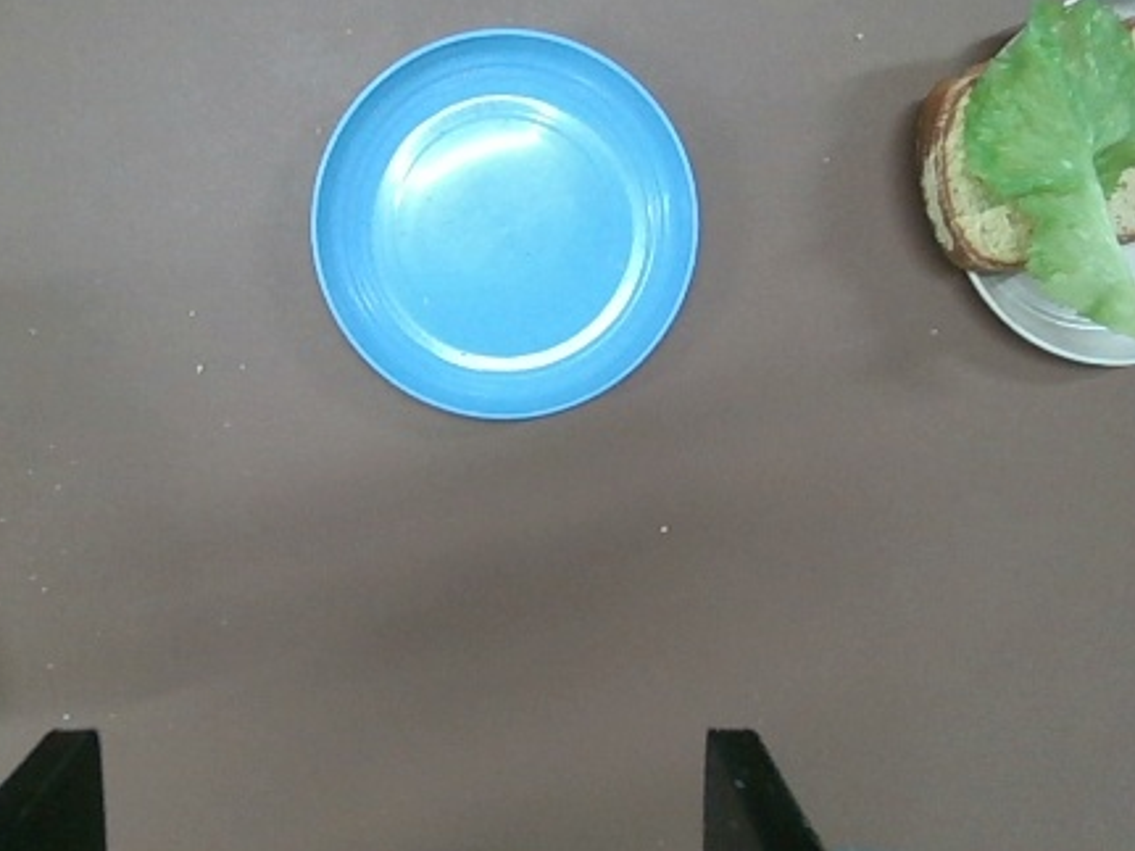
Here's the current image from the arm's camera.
> Grasp planning: width of the blue plate in cm? Round it.
around 20 cm
> What's the length of the vector from the green lettuce leaf at (1070, 104) to the blue plate at (506, 193) in cm? Round it.
around 27 cm
